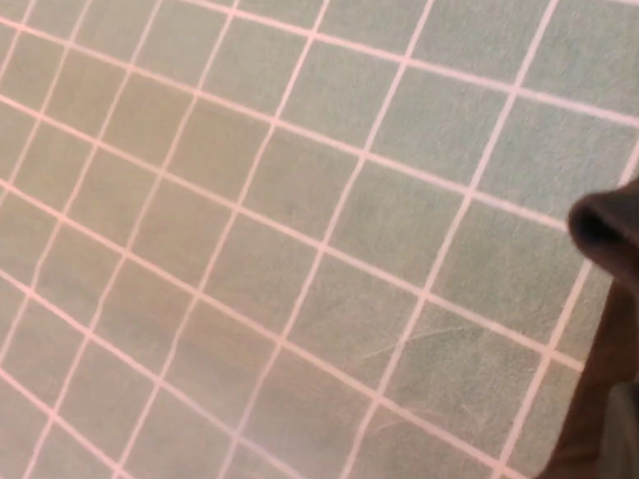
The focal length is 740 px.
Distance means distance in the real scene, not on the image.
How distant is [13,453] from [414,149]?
0.30 m

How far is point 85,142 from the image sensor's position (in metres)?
0.48

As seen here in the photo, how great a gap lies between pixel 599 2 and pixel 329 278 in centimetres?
16.4

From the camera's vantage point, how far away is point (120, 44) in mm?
484

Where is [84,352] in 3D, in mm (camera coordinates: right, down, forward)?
(-129, 63, 434)

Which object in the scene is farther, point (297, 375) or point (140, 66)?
point (140, 66)

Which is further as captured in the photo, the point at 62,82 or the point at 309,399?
the point at 62,82

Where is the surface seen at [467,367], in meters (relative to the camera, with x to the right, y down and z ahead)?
(0.057, 0.050, 0.285)

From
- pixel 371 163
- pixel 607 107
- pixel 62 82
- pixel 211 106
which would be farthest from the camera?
pixel 62 82

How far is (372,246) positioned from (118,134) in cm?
20.8

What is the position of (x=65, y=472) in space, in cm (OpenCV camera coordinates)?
(-13.4, 12.5, 41.9)

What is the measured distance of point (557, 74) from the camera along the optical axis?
11.58 inches

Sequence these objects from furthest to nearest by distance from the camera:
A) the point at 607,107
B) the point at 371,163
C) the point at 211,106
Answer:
the point at 211,106 > the point at 371,163 > the point at 607,107

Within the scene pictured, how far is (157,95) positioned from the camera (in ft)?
1.48

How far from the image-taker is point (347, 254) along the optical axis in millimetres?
337

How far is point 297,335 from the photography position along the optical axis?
0.34m

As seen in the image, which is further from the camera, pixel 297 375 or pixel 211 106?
pixel 211 106

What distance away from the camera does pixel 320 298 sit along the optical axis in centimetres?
34.0

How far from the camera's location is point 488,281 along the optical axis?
0.29m

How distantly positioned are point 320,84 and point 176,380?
0.540 feet

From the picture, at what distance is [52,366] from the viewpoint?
0.45m

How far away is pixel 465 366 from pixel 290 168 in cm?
14.0

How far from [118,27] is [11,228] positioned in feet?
0.48
